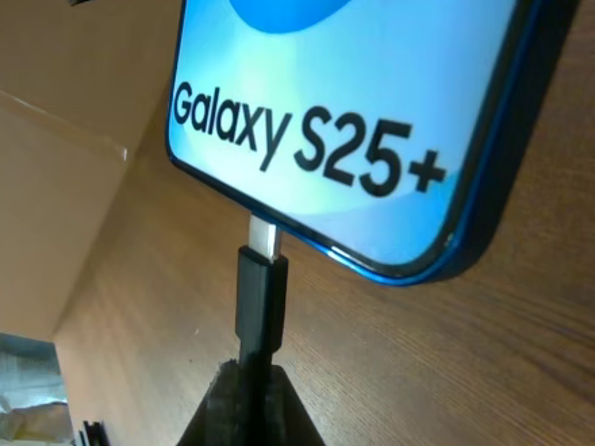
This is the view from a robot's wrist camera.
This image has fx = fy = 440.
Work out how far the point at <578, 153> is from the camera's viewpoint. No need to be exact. 0.24 metres.
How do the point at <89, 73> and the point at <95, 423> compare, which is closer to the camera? The point at <95, 423>.
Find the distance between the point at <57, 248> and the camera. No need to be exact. 0.78 metres.
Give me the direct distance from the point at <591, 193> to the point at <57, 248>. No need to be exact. 0.82 metres.
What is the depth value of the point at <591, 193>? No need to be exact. 0.23 metres.
